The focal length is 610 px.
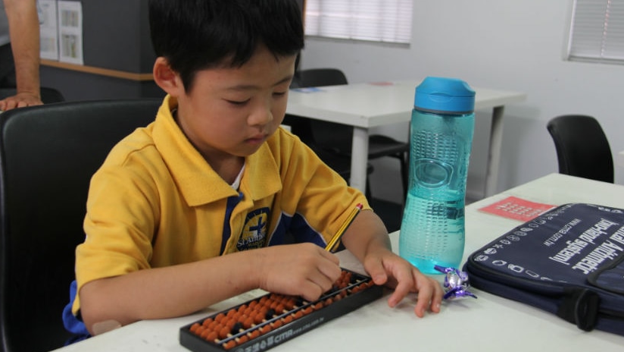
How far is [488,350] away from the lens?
0.63m

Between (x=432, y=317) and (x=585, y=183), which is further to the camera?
(x=585, y=183)

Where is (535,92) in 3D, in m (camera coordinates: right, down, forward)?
(1.12, -0.41, 3.03)

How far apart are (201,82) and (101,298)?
0.29 meters

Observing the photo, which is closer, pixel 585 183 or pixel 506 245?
pixel 506 245

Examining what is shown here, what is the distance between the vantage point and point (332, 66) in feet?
12.3

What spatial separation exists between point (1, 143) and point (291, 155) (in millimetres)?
432

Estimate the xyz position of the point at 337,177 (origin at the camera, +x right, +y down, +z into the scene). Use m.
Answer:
(0.04, 0.00, 1.04)

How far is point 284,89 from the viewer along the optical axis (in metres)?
0.80

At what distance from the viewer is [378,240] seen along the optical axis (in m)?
0.89

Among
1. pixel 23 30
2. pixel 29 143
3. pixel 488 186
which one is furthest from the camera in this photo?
pixel 488 186

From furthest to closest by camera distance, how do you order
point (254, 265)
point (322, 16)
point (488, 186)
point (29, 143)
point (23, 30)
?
1. point (322, 16)
2. point (488, 186)
3. point (23, 30)
4. point (29, 143)
5. point (254, 265)

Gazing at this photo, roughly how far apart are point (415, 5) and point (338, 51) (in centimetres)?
57

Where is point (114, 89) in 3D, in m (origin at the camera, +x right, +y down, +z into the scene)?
(-1.00, -0.44, 3.09)

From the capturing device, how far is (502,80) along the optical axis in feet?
10.2

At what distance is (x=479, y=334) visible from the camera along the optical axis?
666 millimetres

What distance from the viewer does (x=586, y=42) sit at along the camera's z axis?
287 centimetres

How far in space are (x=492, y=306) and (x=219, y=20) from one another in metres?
0.49

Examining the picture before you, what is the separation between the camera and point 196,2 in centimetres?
76

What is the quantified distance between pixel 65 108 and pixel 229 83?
1.00 ft

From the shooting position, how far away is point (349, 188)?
1.04 meters

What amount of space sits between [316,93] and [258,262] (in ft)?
5.92

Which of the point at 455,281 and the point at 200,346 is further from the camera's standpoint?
the point at 455,281
